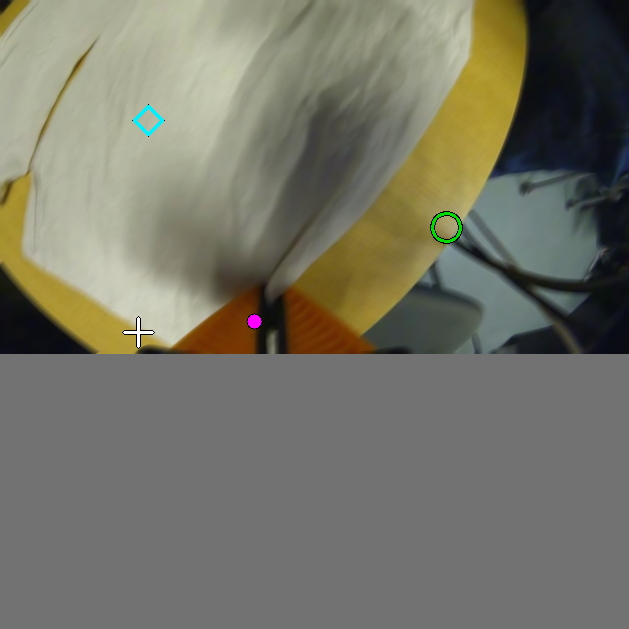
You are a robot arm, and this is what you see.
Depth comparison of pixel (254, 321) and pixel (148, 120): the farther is pixel (148, 120).
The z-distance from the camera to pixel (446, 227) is 0.142 meters.
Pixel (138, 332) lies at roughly 0.135 meters from the camera.
